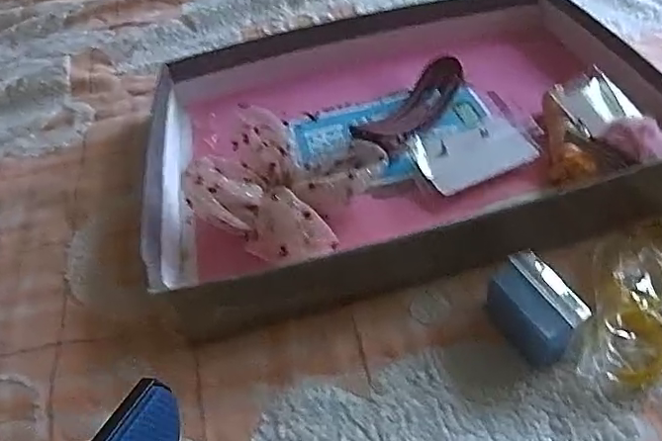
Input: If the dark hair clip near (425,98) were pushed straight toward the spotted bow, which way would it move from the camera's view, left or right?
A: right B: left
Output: B
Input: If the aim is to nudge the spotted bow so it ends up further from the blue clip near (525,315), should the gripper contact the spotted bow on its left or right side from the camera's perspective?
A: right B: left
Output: A
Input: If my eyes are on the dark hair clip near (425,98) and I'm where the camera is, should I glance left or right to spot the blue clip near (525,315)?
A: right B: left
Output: A
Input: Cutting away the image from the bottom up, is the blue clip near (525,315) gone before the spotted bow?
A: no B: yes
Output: B
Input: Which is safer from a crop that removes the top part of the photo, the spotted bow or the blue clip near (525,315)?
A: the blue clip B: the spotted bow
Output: A
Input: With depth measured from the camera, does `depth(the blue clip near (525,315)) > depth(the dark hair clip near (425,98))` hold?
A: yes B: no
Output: B
